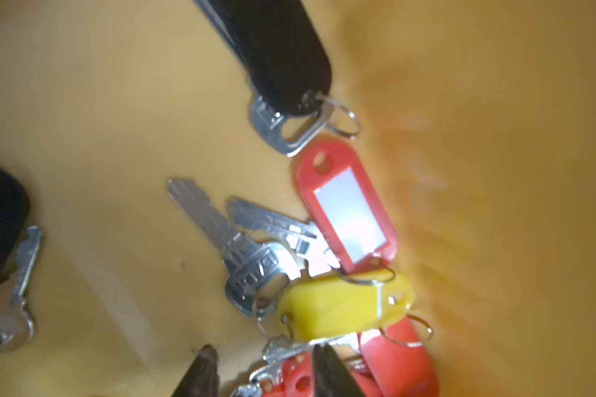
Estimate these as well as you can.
How much do the fingers need to go left or right to get in line with the silver key at (255, 261)? No need to be exact.
=> 3mm to the left
How far past the fingertips, in the pointing direction, is the silver key at (255, 261)? No need to be exact.
=> Approx. 14mm
What left/right and up/down correction puts the red-tagged key at (336, 190) dead ahead of the jaws? No need to be exact.
=> 23mm to the right; 49mm up
